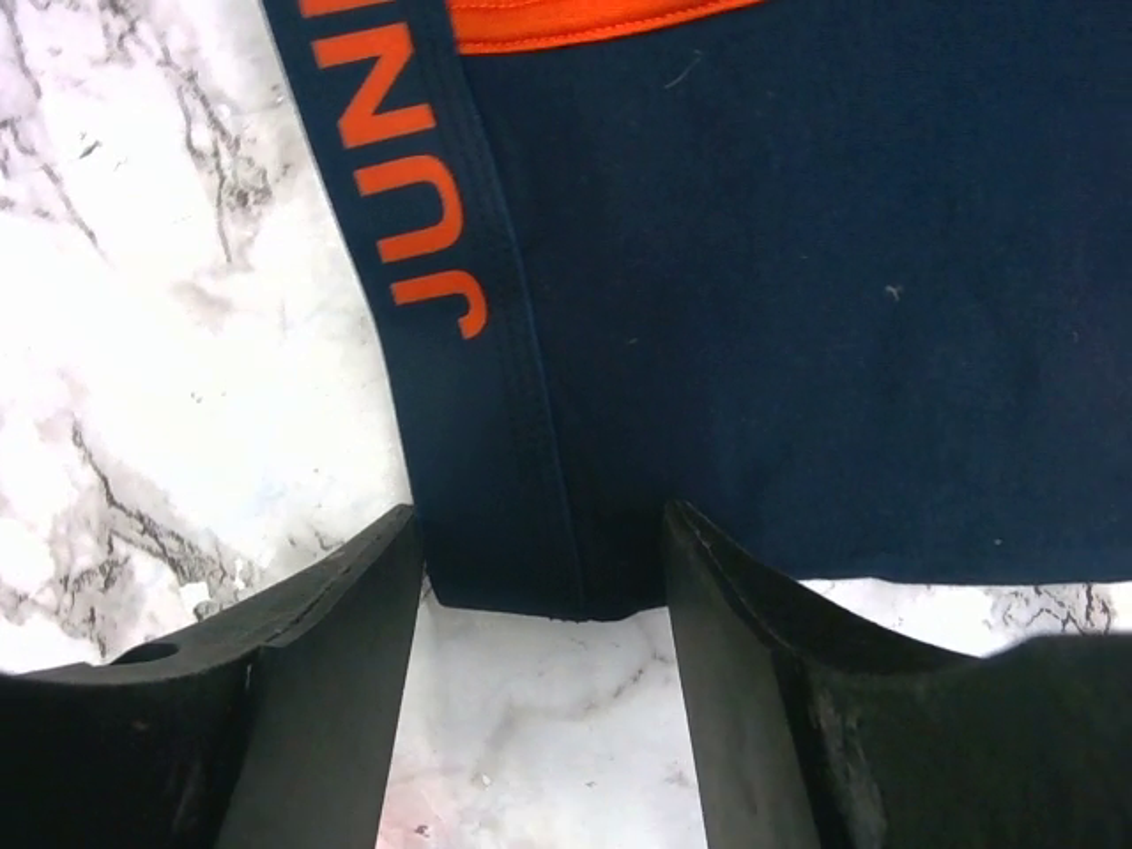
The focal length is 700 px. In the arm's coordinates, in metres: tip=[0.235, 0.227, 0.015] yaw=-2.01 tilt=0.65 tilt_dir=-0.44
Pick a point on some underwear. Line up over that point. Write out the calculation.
Underwear: at (775, 264)
Spot straight below the gripper: (542, 519)
Offset right in the image ≈ 0.047 m
Offset up in the image ≈ 0.053 m
Image right, in the arm's axes = (cos(yaw), sin(yaw)) = (cos(-2.01), sin(-2.01)) = (-0.425, -0.905)
Image up, in the arm's axes = (-sin(yaw), cos(yaw)) = (0.905, -0.425)
Move = offset right × image right + offset up × image up = 0.047 × (-0.425, -0.905) + 0.053 × (0.905, -0.425) = (0.028, -0.065) m
Goal = tip + move = (0.235, 0.227) + (0.028, -0.065) = (0.263, 0.162) m
Distance to move = √(0.028² + (-0.065)²) = 0.071 m
Already lined up (within 0.02 m)? 0.071 ≥ 0.02, so no
